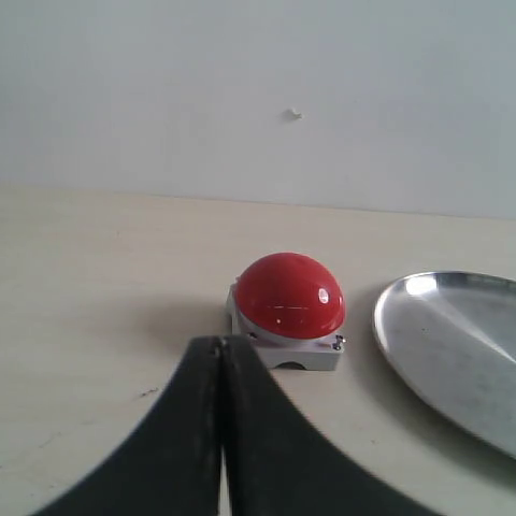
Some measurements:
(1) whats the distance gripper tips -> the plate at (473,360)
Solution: 394mm
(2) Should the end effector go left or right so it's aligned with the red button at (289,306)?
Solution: right
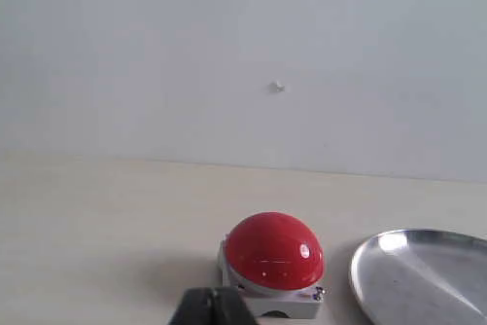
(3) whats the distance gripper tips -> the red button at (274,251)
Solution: 278mm
